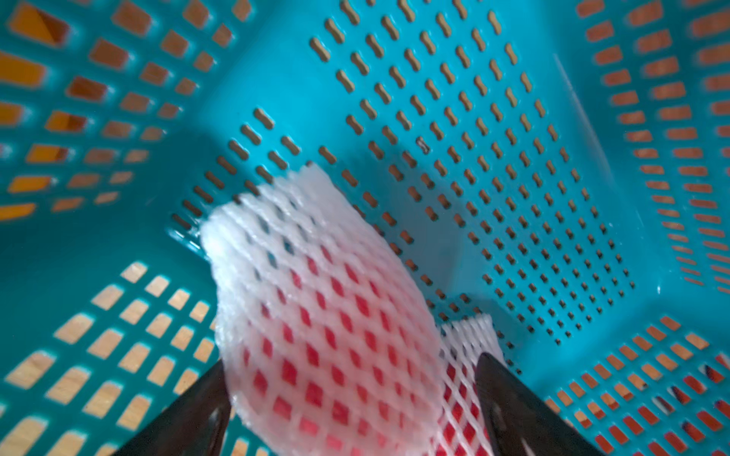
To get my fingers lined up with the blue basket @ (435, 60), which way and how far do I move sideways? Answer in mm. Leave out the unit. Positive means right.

35

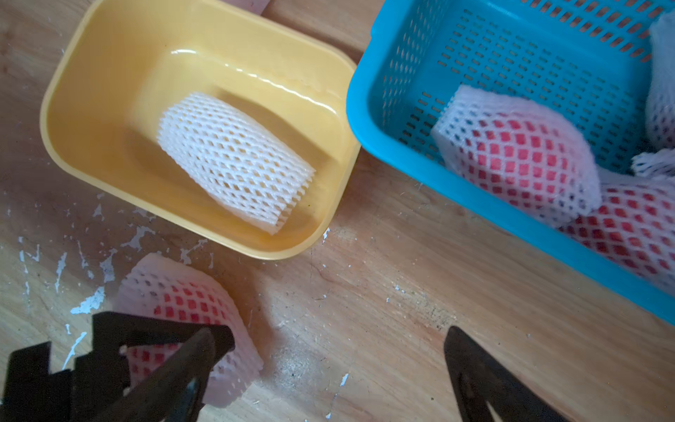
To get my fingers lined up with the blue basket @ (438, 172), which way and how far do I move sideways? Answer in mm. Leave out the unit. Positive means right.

61

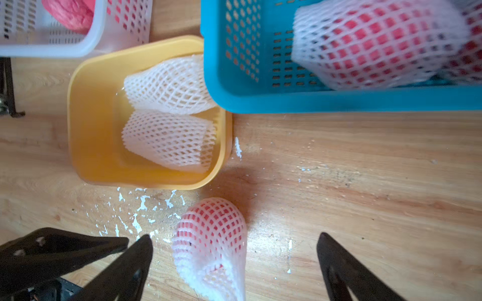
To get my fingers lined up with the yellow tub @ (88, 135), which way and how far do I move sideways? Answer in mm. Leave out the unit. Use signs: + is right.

-236

